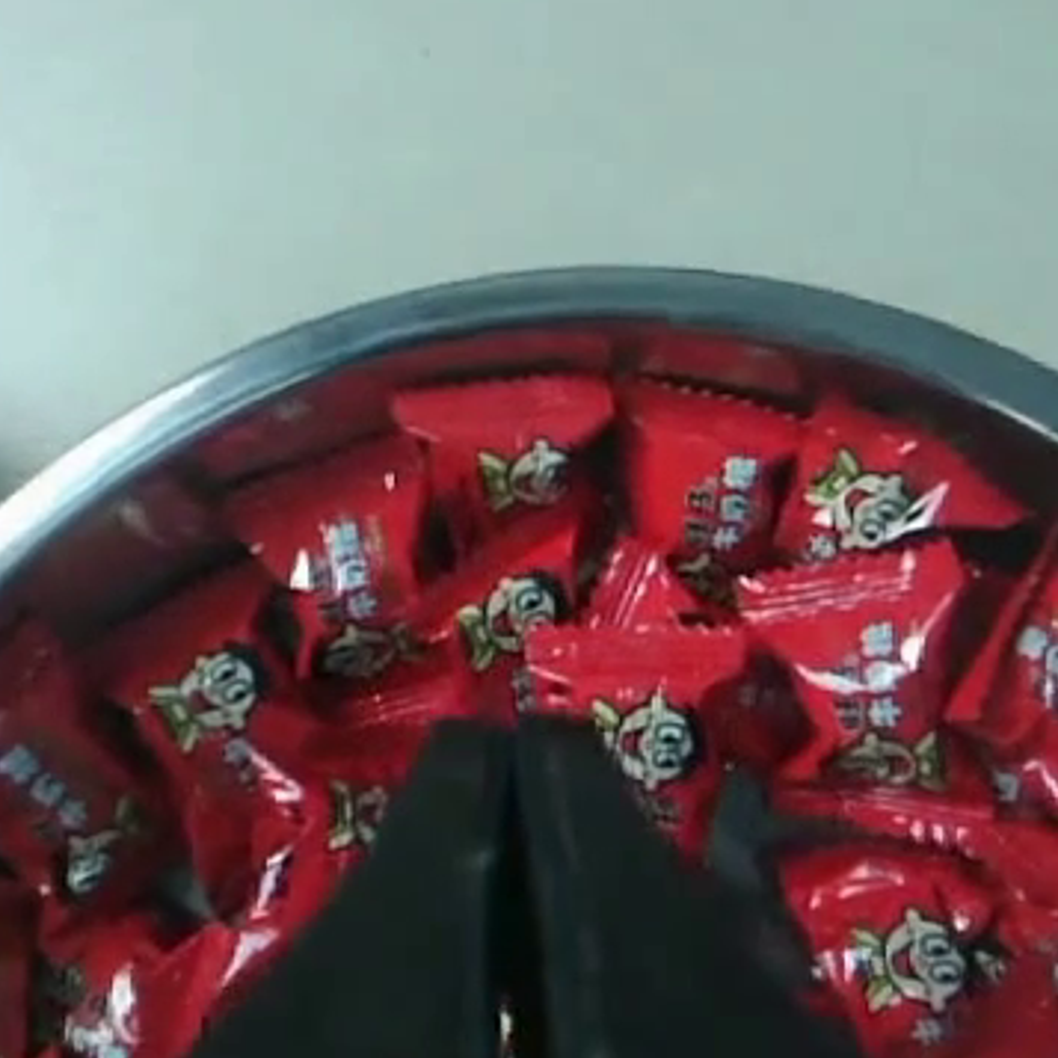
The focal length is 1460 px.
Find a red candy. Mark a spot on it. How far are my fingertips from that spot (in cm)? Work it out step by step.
Where the fingertips would meet: at (513, 821), depth ≈ 12.0 cm
Red candy: at (875, 481), depth ≈ 19.5 cm
Ahead = object depth - fingertip depth = 19.5 - 12.0 = 7.5 cm
Right of the fingertips ≈ 4.8 cm
Down from the fingertips ≈ -2.6 cm
Total distance = sqrt(ahead^2 + right^2 + down^2) = sqrt(7.5^2 + 4.8^2 + (-2.6)^2) = 9.3 cm
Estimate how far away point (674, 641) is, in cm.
19.9
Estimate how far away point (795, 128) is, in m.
0.234
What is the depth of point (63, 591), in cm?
19.8
